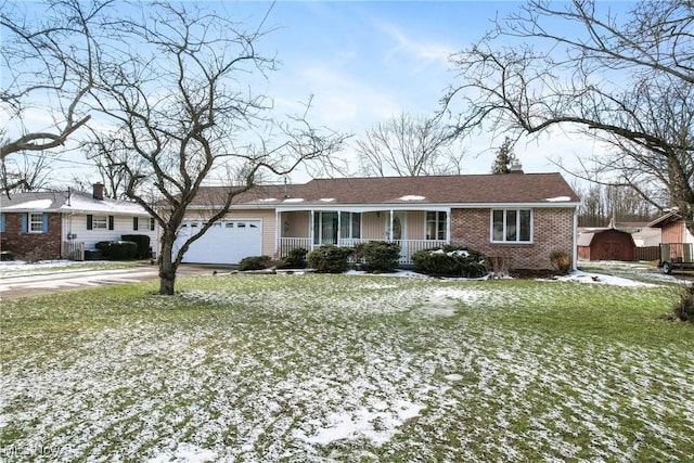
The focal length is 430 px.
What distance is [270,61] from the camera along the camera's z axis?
9.88 meters

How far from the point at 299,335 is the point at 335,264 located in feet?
33.6

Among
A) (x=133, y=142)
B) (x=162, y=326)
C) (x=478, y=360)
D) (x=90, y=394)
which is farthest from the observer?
(x=133, y=142)

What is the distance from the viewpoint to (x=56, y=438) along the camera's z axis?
11.0ft

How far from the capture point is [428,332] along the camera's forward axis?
698 cm

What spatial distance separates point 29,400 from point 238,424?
2.12 meters

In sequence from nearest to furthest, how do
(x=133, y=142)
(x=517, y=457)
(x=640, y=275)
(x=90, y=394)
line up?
(x=517, y=457) → (x=90, y=394) → (x=133, y=142) → (x=640, y=275)

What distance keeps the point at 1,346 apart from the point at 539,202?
16.5 meters

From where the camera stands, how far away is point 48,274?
15.6 metres

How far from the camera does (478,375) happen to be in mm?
4906

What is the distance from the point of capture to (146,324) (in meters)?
7.30

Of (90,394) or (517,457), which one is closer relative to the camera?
(517,457)

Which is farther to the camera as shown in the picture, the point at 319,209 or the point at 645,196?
the point at 319,209

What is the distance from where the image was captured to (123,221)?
2705 cm

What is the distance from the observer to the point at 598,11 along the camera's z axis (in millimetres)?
5863

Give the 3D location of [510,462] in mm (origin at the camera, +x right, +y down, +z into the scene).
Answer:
(1173, 1661, 3100)

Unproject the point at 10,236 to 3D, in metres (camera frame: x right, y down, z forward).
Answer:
(-18.62, 0.30, 23.84)

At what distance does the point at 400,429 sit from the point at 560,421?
1422mm

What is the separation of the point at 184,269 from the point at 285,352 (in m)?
14.2

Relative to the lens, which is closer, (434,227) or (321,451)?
(321,451)

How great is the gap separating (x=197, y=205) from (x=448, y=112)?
53.4 ft

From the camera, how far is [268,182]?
13914 millimetres

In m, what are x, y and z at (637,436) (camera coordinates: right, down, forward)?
(2.37, 1.67, 3.52)
